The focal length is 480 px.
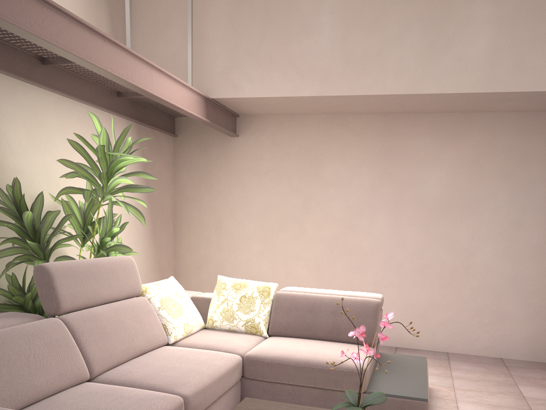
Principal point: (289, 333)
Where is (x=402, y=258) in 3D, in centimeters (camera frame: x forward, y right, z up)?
(478, 112, 75)

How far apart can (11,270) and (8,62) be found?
4.31 feet

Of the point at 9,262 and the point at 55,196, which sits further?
the point at 55,196

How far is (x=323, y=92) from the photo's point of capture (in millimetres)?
4016

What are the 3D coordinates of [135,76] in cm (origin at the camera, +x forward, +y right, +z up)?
(321, -103, 171)

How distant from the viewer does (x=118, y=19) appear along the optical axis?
13.8 ft

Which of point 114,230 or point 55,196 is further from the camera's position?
point 55,196

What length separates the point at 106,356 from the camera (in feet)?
8.36

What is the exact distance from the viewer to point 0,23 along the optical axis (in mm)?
2217

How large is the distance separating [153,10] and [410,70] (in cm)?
232

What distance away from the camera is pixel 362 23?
151 inches

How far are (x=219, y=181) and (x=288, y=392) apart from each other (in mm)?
2966

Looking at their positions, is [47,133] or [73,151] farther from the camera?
[73,151]

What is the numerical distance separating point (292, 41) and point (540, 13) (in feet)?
6.13

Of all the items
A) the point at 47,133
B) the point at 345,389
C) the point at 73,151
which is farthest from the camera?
the point at 73,151

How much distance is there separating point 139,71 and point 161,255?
2132 millimetres

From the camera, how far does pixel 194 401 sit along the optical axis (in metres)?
2.40

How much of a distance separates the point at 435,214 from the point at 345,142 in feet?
3.66

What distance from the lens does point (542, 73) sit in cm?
359

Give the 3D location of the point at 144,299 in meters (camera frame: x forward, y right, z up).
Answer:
(3.10, -0.93, 0.22)

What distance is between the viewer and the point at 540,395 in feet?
12.1

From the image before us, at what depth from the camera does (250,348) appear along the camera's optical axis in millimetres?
3215

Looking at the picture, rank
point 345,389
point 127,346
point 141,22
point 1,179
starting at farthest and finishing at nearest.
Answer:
point 141,22
point 1,179
point 345,389
point 127,346
